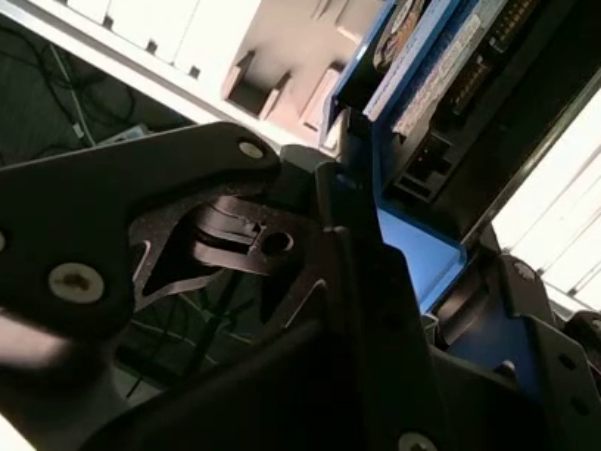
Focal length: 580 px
farthest of the surface at (261, 86) and the surface at (495, 100) = surface at (261, 86)
closer to camera (the surface at (442, 148) vs the surface at (529, 386)) = surface at (529, 386)
the surface at (413, 111) depth (cm) = 13.7
the surface at (77, 330) camera depth (cm) = 6.6
